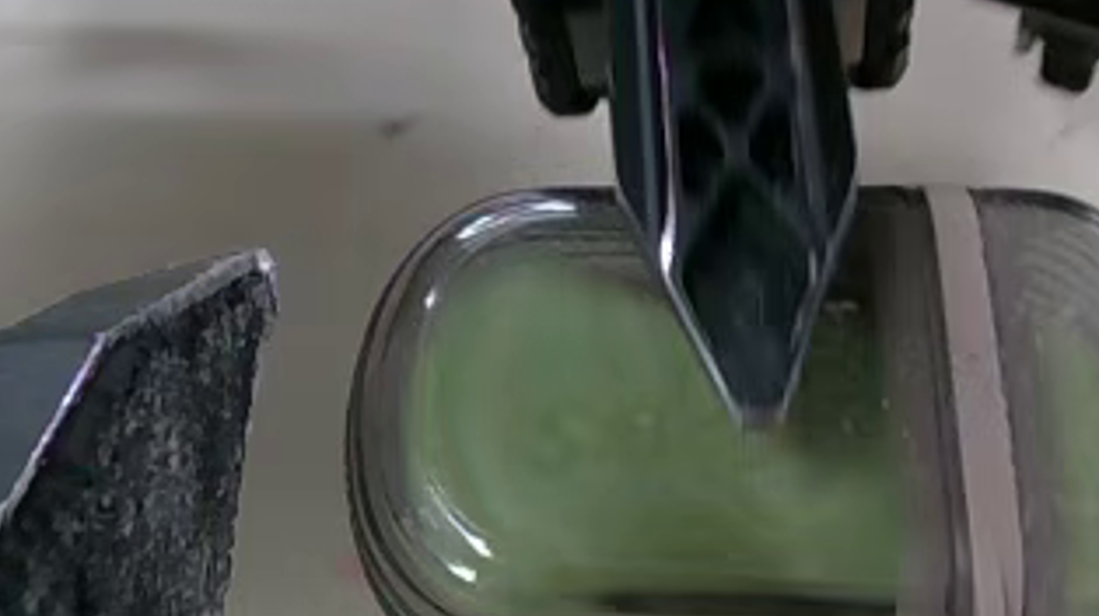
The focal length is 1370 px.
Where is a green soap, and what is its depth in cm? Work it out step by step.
Location: (582, 456)
Opposite edges: (407, 436), (901, 432)
Span in the image = sqrt((901 - 407)^2 + (436 - 432)^2) = 494 px
Actual span ≈ 6.2 cm
Depth = focal length * actual span / span in the image = 1370 * 6.2 / 494 = 17.2 cm
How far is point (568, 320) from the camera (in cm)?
17.8
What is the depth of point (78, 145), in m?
0.256
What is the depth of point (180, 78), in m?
0.274
